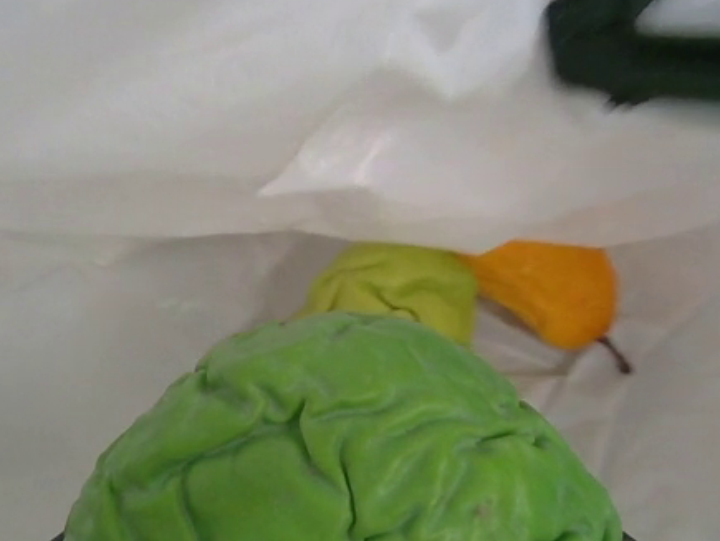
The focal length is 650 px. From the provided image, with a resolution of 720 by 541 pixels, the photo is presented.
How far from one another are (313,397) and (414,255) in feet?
0.432

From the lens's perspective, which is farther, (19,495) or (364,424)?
(19,495)

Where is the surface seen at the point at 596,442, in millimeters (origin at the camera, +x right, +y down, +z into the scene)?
(88, 64, 241)

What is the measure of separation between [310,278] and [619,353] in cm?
12.7

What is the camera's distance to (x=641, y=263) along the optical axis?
0.284m

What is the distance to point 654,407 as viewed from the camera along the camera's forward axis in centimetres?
25.2

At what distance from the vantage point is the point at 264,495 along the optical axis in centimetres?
6.7

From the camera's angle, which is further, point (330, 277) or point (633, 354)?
point (633, 354)

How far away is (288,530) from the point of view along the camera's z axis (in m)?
0.065

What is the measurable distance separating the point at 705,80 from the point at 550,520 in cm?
7.8

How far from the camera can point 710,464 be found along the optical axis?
24.3 centimetres

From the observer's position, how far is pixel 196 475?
0.070 meters

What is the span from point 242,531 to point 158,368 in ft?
0.589

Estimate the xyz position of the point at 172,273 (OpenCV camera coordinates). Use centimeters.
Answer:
(-7.4, 0.1, 25.5)

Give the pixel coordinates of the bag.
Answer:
(52, 121)

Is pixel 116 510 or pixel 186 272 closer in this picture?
pixel 116 510

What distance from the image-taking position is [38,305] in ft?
0.789

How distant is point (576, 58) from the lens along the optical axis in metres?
0.119
